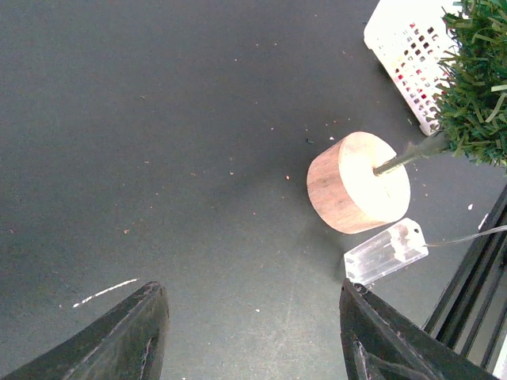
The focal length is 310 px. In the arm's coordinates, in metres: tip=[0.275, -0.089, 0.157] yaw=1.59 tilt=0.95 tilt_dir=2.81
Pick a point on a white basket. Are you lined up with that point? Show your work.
White basket: at (405, 35)
Going straight down, the gripper lands at: (164, 316)
Offset right in the picture ≈ 0.254 m
Offset up in the picture ≈ 0.346 m
Picture right, in the arm's axes = (cos(yaw), sin(yaw)) = (cos(1.59), sin(1.59)) = (-0.019, 1.000)
Picture up, in the arm's axes = (-sin(yaw), cos(yaw)) = (-1.000, -0.019)
Move = offset right × picture right + offset up × picture up = 0.254 × (-0.019, 1.000) + 0.346 × (-1.000, -0.019) = (-0.351, 0.247) m
Target = tip + move = (0.275, -0.089) + (-0.351, 0.247) = (-0.076, 0.158) m
Distance to move = √((-0.351)² + 0.247²) = 0.429 m
Lined up (within 0.02 m)? 0.429 ≥ 0.02, so no
